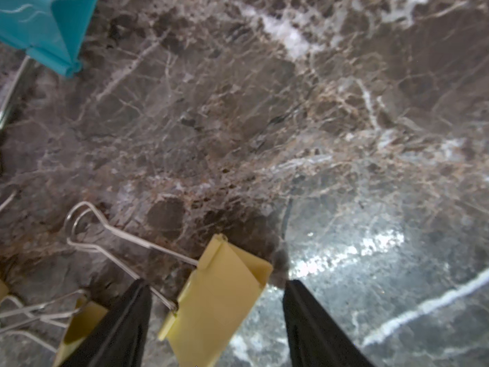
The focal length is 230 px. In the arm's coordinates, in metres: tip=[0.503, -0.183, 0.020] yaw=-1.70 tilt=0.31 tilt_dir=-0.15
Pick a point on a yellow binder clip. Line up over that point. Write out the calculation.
Yellow binder clip: at (219, 295)
Going straight down, the gripper lands at: (217, 291)
Error right in the image ≈ 0.000 m
Error up in the image ≈ 0.004 m
Image right, in the arm's axes = (cos(yaw), sin(yaw)) = (cos(-1.70), sin(-1.70)) = (-0.129, -0.992)
Image up, in the arm's axes = (-sin(yaw), cos(yaw)) = (0.992, -0.129)
Move = error right · image right + error up · image up = 0.000 · (-0.129, -0.992) + 0.004 · (0.992, -0.129) = (0.004, -0.001) m
Target = tip + move = (0.503, -0.183) + (0.004, -0.001) = (0.507, -0.184) m
Length of the move = √(0.004² + (-0.001)²) = 0.004 m
Already lined up (within 0.02 m)? 0.004 < 0.02, so yes
